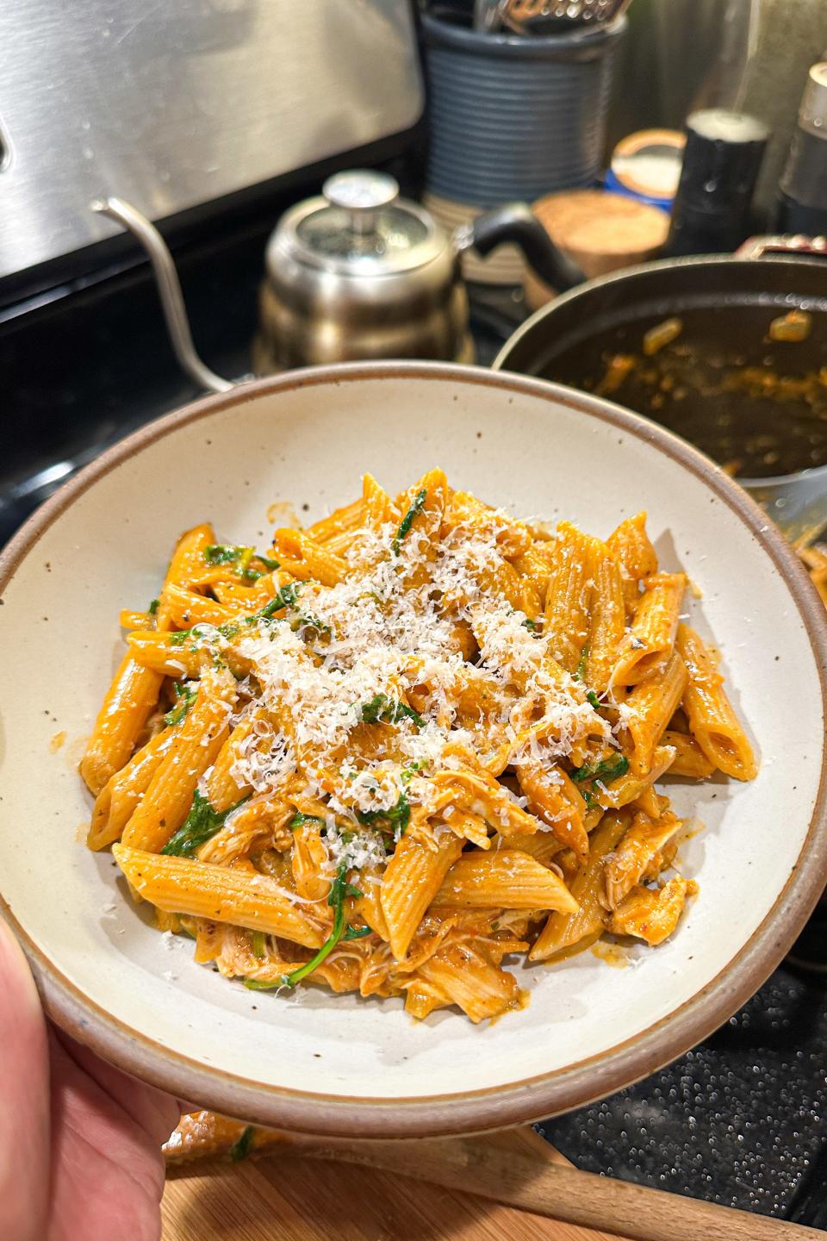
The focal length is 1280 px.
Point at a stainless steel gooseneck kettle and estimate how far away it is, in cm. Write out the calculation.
Location: (357, 276)
Edges: (160, 295), (569, 261)
Apparent span = √((569 - 160)² + (295 - 261)²) = 410 px
True span ≈ 26.2 cm
Depth = focal length · true span / apparent span = 1280 · 26.2 / 410 = 81.8 cm
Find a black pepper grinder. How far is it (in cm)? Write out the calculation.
Location: (716, 183)
Edges: (697, 253), (734, 112)
Apparent span = √((734 - 697)² + (253 - 112)²) = 146 px
True span ≈ 10.0 cm
Depth = focal length · true span / apparent span = 1280 · 10.0 / 146 = 87.7 cm
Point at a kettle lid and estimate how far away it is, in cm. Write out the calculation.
Location: (360, 227)
Edges: (279, 223), (443, 234)
Apparent span = √((443 - 279)² + (234 - 223)²) = 164 px
True span ≈ 10.5 cm
Depth = focal length · true span / apparent span = 1280 · 10.5 / 164 = 82.0 cm
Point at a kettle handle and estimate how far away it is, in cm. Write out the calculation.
Location: (525, 239)
Edges: (476, 217), (584, 278)
Apparent span = √((584 - 476)² + (278 - 217)²) = 124 px
True span ≈ 8.0 cm
Depth = focal length · true span / apparent span = 1280 · 8.0 / 124 = 82.6 cm
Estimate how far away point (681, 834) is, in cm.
57.7
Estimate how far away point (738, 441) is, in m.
0.829
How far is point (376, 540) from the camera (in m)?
0.620
